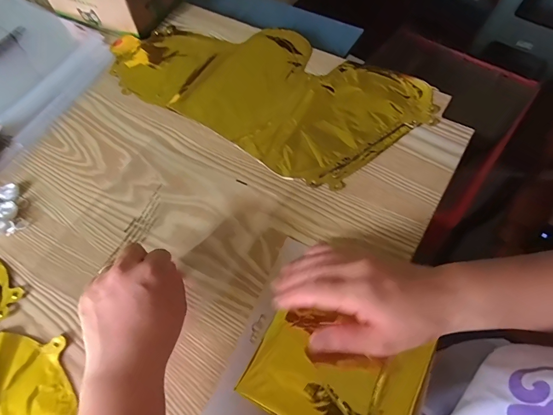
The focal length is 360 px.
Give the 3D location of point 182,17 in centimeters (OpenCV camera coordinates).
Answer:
(-15.5, -31.5, 59.2)

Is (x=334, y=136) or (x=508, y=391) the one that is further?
(x=334, y=136)

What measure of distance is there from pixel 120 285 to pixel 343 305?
0.171 m

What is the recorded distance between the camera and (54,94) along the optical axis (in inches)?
20.32

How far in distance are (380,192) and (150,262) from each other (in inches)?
10.06

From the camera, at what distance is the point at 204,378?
319mm

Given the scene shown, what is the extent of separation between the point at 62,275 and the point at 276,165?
26.2cm

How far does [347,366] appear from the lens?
1.008 feet

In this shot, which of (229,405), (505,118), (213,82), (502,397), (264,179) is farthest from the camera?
(505,118)

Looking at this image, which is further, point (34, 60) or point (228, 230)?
point (34, 60)

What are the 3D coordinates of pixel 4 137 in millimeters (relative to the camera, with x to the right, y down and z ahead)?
(-362, -94, 476)

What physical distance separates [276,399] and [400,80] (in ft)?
1.359

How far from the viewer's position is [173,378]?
0.320m

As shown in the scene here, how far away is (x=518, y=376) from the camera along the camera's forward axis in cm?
24.2

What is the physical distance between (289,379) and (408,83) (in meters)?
0.398

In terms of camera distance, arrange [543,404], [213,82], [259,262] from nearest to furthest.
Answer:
[543,404] → [259,262] → [213,82]

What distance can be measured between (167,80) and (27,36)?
270 millimetres

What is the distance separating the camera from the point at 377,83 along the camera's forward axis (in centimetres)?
47.8

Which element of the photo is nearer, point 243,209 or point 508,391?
point 508,391

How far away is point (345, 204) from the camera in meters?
0.398

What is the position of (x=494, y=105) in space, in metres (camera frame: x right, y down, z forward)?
(0.581, -0.271, 0.950)

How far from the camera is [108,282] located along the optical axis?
27.1 centimetres

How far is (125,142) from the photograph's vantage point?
0.464 metres
